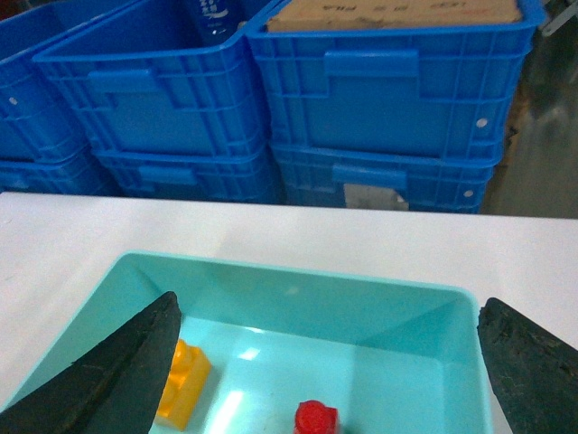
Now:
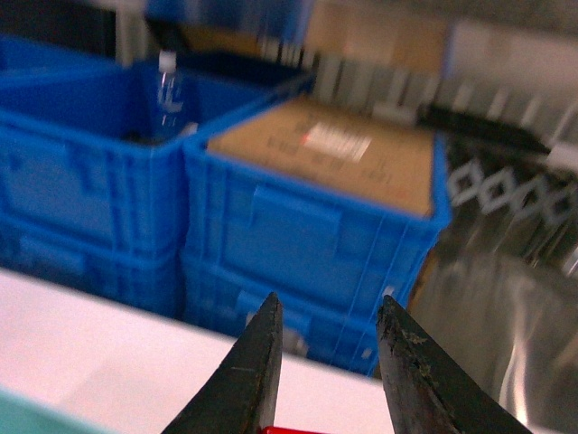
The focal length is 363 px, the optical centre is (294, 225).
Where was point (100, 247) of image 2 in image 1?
[201, 156]
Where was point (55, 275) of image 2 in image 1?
[173, 192]
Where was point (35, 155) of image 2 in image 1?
[126, 84]
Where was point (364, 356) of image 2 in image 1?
[466, 195]
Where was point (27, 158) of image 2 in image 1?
[120, 91]
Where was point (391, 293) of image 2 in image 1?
[485, 125]
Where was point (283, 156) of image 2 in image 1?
[343, 16]
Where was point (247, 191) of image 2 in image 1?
[318, 59]
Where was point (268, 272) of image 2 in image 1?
[355, 138]
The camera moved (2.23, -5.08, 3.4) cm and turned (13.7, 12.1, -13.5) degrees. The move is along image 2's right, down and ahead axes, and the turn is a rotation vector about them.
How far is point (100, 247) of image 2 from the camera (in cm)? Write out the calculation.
Match in image 1: (201, 156)
Lens distortion: small
Corrected for the turn = (201, 156) rotated by (-13.7, -12.1, 13.5) degrees = (127, 211)
Parallax in y = 211 - 247 = -36 px
Pixels from centre = 211 - 225 = -14 px
Depth = (focal length × move down - pixels from centre × move ahead) / parallax = (363 × (-5.08) - (-14) × 3.4) / (-36) = (-1844.04 - (-47.6)) / (-36) = -1796.44 / (-36) = 49.9 cm
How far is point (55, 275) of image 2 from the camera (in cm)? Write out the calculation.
Match in image 1: (173, 192)
Lens distortion: small
Corrected for the turn = (173, 192) rotated by (-13.7, -12.1, 13.5) degrees = (83, 240)
Parallax in y = 240 - 275 = -35 px
Pixels from centre = 240 - 225 = 15 px
Depth = (focal length × move down - pixels from centre × move ahead) / parallax = (363 × (-5.08) - 15 × 3.4) / (-35) = (-1844.04 - 51) / (-35) = -1895.04 / (-35) = 54.1 cm
